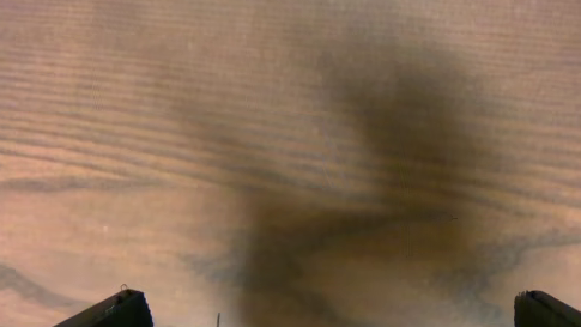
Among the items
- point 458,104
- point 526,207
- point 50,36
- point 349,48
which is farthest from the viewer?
point 50,36

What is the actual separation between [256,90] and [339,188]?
7.2cm

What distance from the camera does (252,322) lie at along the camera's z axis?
7.17 inches

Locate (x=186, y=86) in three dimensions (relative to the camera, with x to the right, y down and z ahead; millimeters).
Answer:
(-58, -43, 226)

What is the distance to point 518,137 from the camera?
0.612 feet

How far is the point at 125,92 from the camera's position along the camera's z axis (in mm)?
231

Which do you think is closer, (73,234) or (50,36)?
(73,234)

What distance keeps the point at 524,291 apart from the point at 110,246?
7.95 inches

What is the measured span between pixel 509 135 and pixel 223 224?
151 millimetres

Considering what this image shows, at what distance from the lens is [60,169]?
223 millimetres

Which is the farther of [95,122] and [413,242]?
[95,122]

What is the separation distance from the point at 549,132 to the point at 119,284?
228 millimetres

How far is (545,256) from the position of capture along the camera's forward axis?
16.8 cm

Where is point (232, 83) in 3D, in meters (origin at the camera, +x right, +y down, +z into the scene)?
(-0.031, -0.045, 0.222)

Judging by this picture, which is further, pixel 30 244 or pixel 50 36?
pixel 50 36

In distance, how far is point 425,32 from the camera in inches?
8.35

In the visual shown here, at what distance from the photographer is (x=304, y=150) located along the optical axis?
0.20 m

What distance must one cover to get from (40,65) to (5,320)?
144 millimetres

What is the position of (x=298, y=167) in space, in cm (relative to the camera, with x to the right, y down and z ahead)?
(0.5, 0.2, 20.1)

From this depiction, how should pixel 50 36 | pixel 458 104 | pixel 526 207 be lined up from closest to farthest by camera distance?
pixel 526 207
pixel 458 104
pixel 50 36

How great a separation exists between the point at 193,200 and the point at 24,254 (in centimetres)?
9.3

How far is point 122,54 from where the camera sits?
240 mm

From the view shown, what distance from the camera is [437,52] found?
207 millimetres
